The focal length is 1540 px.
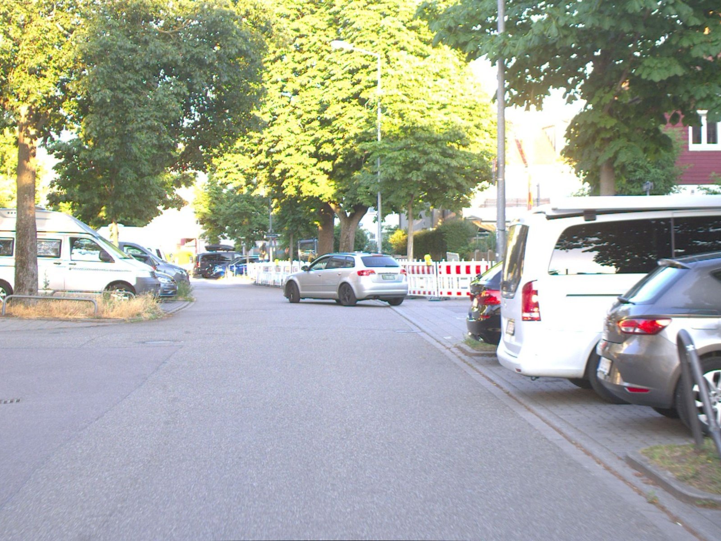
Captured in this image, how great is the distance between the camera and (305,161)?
224ft

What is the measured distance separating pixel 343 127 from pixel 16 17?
35.4 meters

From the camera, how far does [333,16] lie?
6808cm

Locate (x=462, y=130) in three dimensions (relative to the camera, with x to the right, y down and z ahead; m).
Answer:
(3.55, -4.87, 53.95)

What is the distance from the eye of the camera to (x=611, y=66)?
22250 millimetres

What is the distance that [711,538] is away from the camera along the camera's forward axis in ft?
27.1

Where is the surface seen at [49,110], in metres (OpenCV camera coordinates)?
(-7.05, -3.61, 34.90)

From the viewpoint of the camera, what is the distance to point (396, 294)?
40.1m

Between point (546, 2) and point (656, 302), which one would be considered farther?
point (546, 2)

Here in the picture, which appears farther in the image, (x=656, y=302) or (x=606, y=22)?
(x=606, y=22)

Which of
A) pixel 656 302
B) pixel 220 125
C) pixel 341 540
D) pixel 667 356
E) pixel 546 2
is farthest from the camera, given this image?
pixel 220 125

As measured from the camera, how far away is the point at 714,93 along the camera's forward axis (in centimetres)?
2058

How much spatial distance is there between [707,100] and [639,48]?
1.16 metres

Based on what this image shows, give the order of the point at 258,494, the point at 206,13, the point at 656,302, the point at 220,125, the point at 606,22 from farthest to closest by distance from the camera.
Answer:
the point at 220,125 > the point at 206,13 > the point at 606,22 > the point at 656,302 > the point at 258,494

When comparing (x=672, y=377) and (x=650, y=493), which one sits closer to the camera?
(x=650, y=493)

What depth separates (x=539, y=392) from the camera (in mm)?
16194

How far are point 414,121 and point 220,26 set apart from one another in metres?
20.9

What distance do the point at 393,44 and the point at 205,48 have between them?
30748 millimetres

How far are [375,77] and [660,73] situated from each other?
44.8m

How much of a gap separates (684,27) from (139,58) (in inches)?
521

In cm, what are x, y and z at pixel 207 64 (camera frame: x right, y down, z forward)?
(-332, -445, 3346)

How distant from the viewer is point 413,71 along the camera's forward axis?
54284 mm

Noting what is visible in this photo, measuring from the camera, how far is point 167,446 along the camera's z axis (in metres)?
11.9
